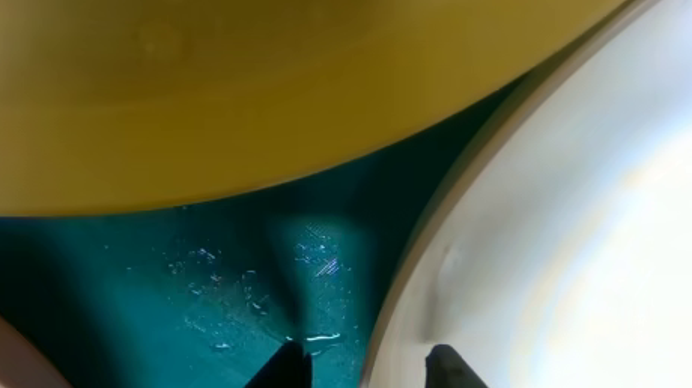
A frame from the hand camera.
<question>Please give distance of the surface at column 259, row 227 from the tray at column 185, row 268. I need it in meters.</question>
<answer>approx. 0.016 m</answer>
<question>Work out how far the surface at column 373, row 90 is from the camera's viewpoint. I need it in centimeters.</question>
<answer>approx. 7.4 cm</answer>
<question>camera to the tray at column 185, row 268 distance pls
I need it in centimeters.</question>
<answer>approx. 9.2 cm</answer>
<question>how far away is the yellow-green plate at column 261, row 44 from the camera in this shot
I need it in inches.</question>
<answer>approx. 2.9 in</answer>
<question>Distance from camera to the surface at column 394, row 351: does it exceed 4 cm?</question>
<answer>yes</answer>
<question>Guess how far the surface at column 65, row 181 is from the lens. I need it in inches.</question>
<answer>approx. 2.9 in</answer>
